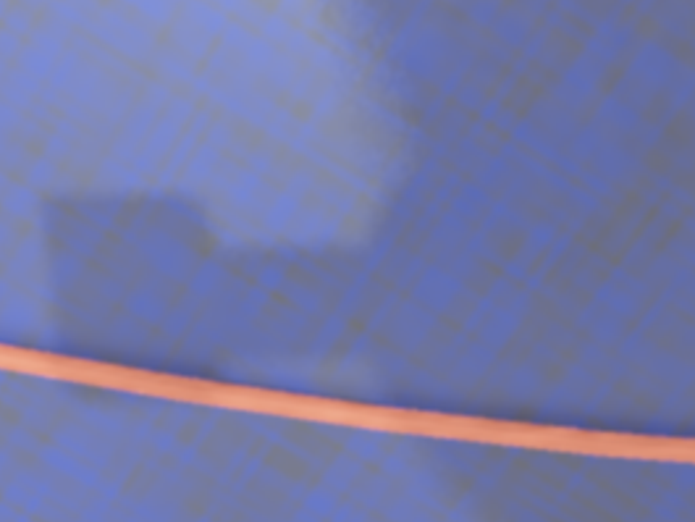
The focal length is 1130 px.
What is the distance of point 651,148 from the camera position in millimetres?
153

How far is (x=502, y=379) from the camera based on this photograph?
16.6 centimetres

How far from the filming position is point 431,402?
16.8cm

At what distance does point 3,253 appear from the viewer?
6.43 inches

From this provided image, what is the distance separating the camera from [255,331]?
16.5 centimetres
